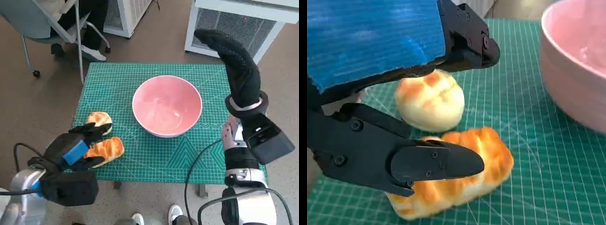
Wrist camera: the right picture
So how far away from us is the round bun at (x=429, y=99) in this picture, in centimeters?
24.2 cm
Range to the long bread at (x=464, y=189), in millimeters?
180 mm
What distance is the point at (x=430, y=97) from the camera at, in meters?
0.243 m
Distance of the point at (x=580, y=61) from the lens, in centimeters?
30.5 cm
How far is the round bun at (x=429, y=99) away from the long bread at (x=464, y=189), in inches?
4.0 in
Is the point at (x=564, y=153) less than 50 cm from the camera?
yes
